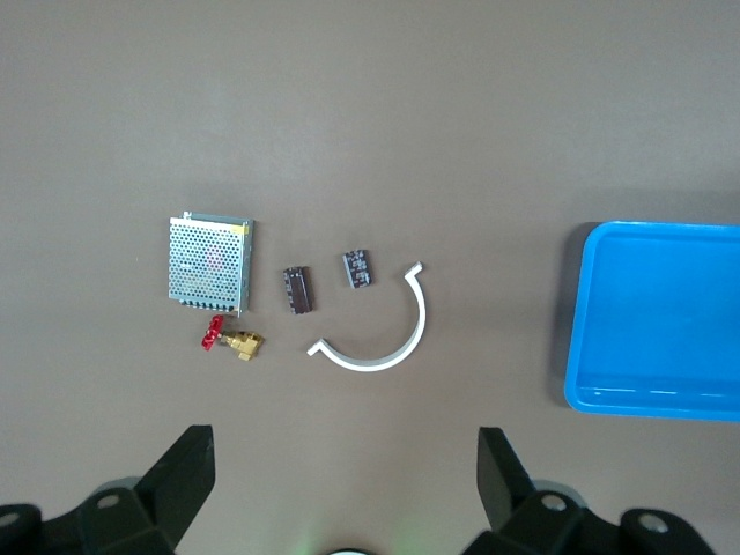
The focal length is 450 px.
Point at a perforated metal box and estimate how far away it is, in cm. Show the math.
Pixel: (209, 245)
Edge pixels: (168, 260), (250, 266)
Span in pixels = √((250 − 168)² + (266 − 260)²) = 82 px
Physical span ≈ 10.7 cm
Distance from the camera = focal length × physical span ÷ span in pixels = 450 × 10.7 ÷ 82 = 58.7 cm
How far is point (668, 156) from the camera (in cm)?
56.9
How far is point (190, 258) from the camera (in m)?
0.591
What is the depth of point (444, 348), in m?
0.637
